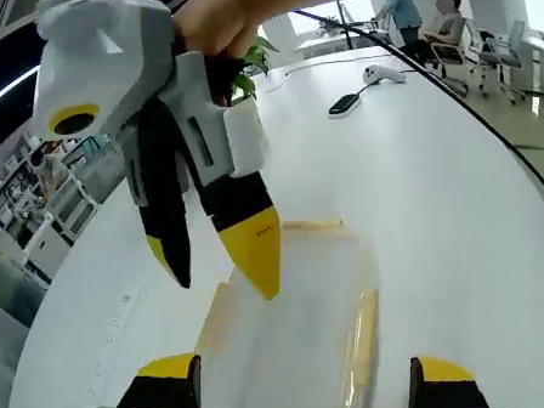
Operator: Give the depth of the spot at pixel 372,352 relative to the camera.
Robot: ~169 millimetres
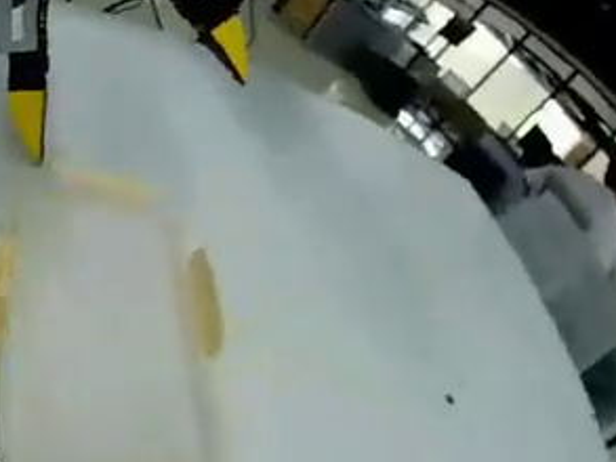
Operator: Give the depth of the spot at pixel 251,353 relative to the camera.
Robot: ~237 millimetres
